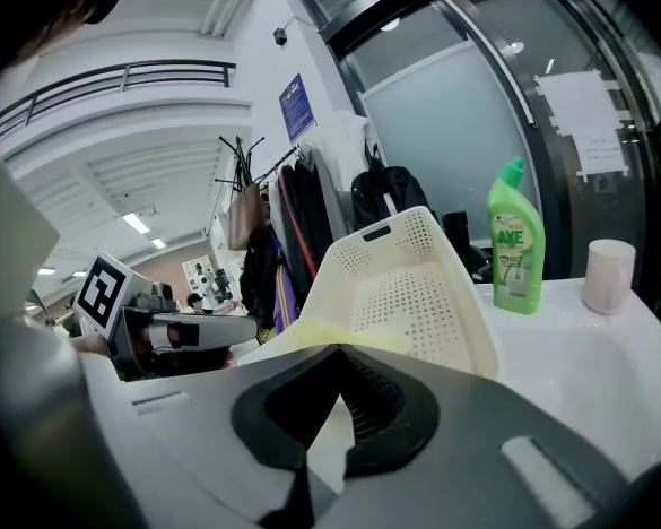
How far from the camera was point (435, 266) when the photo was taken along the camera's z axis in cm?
36.3

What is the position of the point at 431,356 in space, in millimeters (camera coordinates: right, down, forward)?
(162, 153, 236)

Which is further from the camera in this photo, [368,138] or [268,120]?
[268,120]

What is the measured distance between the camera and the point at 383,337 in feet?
1.036

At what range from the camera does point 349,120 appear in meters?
0.641

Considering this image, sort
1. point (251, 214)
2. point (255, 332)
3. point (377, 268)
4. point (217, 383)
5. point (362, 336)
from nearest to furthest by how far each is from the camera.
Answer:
point (217, 383)
point (255, 332)
point (362, 336)
point (377, 268)
point (251, 214)

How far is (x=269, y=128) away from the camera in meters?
1.261

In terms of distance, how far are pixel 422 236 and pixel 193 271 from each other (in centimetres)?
614.9

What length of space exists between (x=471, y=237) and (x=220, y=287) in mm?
5299

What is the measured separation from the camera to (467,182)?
2.504 feet

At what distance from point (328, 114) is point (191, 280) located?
581.7 cm

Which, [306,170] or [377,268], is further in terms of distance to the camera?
[306,170]

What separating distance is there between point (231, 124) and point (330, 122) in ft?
4.656

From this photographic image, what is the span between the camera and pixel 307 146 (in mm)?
823

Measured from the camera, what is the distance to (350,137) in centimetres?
65.6

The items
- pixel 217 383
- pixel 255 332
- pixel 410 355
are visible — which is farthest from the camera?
pixel 410 355

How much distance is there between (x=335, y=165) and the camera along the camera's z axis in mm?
751

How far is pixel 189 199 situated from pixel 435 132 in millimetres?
4360

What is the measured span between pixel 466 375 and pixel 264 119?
197.9 cm

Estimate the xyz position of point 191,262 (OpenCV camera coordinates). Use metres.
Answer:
(-4.320, -0.020, 4.561)

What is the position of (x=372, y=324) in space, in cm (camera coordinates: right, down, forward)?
(9.0, 13.3, 35.8)

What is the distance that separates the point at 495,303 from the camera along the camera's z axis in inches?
8.99
